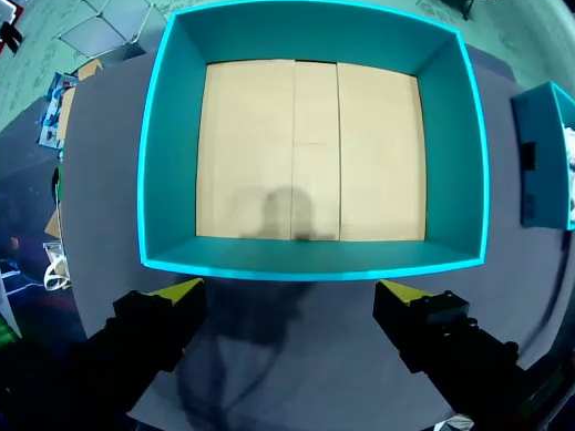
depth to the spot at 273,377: 36.2 centimetres
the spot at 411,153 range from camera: 31.8 centimetres
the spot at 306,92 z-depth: 31.3 centimetres
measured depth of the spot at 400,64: 28.2 centimetres
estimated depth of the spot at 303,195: 32.6 centimetres
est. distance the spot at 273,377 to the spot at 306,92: 49.0 centimetres
